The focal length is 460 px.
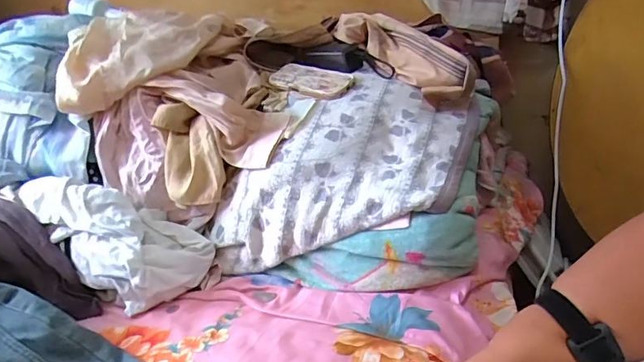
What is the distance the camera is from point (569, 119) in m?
0.985

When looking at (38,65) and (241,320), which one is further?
(38,65)

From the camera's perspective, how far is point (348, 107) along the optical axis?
2.767 feet

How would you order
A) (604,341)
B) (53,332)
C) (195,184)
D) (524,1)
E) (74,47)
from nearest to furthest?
1. (604,341)
2. (53,332)
3. (195,184)
4. (74,47)
5. (524,1)

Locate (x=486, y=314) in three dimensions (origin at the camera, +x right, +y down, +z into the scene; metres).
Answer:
(0.257, 0.207, 0.694)

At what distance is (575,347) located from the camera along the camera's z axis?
35.5 centimetres

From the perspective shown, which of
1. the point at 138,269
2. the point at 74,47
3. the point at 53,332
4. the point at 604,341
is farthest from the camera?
the point at 74,47

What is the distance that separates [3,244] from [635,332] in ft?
2.769

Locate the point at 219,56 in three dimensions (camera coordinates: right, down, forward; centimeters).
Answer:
(-20.6, -25.7, 100.0)

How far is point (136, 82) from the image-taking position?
88.1 centimetres

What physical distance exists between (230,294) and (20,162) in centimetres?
47.5

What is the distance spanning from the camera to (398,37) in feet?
3.139

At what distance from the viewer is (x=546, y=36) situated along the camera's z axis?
1130 mm

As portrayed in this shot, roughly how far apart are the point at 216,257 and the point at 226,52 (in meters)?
0.428

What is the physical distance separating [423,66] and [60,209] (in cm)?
65.8

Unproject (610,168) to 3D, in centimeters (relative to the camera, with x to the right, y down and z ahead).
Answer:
(67.4, -3.0, 100.3)

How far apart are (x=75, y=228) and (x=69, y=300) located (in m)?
0.111

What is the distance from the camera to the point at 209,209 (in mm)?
843

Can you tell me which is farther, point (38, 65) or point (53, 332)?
point (38, 65)

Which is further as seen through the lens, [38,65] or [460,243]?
[38,65]

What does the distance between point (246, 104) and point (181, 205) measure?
0.231m

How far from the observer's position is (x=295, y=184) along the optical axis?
0.758m

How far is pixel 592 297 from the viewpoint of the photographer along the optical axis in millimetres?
363
